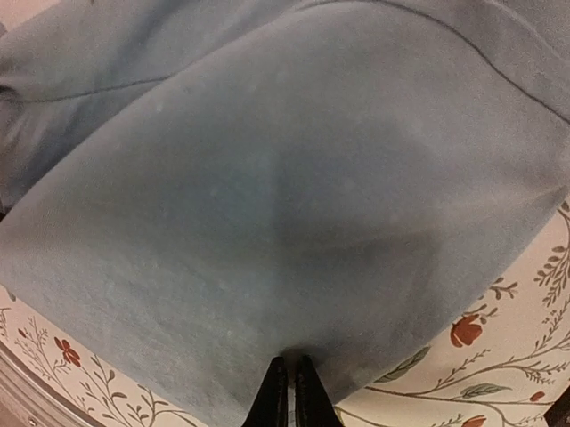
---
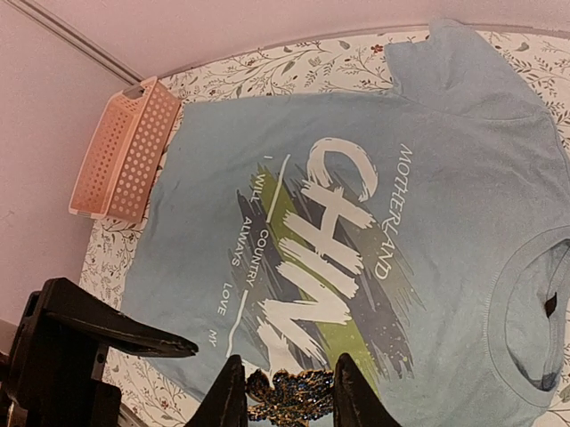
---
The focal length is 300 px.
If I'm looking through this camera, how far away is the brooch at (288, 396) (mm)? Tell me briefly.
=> Somewhere near 90 mm.
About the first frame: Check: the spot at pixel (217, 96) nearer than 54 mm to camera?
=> no
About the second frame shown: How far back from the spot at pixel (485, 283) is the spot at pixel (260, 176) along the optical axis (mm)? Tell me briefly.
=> I'd say 169 mm.
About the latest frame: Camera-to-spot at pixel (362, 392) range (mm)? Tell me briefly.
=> It's 67 mm away.
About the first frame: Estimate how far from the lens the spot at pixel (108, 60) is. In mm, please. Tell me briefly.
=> Around 84 mm.
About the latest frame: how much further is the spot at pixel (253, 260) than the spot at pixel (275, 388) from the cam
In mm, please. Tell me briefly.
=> by 293 mm
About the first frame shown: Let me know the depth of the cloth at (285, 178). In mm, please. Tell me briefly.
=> Estimated at 77 mm.
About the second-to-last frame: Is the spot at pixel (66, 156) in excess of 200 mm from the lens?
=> no
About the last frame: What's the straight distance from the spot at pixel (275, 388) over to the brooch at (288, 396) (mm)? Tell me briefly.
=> Best guess: 5 mm.
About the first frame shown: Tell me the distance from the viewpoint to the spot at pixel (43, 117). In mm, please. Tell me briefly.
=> Close to 94 mm.
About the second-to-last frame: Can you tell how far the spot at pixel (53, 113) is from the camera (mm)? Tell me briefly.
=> Looks like 93 mm.
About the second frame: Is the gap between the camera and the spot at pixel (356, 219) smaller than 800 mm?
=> yes
